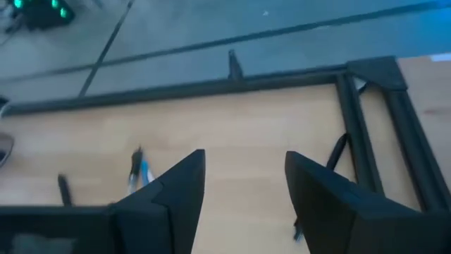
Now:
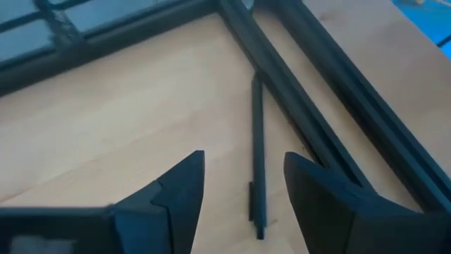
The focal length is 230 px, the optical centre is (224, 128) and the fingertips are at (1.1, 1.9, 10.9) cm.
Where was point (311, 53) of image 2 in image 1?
[399, 132]
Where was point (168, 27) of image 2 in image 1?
[295, 85]
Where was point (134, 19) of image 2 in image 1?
[276, 75]
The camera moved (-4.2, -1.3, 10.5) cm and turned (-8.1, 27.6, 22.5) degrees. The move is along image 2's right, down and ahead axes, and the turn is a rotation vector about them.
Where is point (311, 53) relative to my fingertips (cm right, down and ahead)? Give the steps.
Same point in image 1: (399, 132)
Lens distortion: small
With the camera's turn undone = (399, 132) rotated by (8.1, -27.6, -22.5) degrees = (252, 65)
Shift in x = 252 - 311 = -59 px
Pixels from centre = 252 - 224 = 28 px
Depth = (focal length · move right - pixels from centre · move ahead) / shift = (230 · (-4.2) - 28 · 10.5) / (-59) = (-966 - 294) / (-59) = -1260 / (-59) = 21.4 cm
Right of the camera = (x - centre x) · depth / focal length = (311 - 224) · 21.4 / 230 = 8.1 cm
Down from the camera = (y - centre y) · depth / focal length = (53 - 128) · 21.4 / 230 = -7.0 cm
Offset = (right, down, depth) - fingertips = (8.1, -7.0, 21.4) - (1.1, 1.9, 10.9) = (7.0, -8.9, 10.5) cm
Would the fingertips close on that exact spot? no
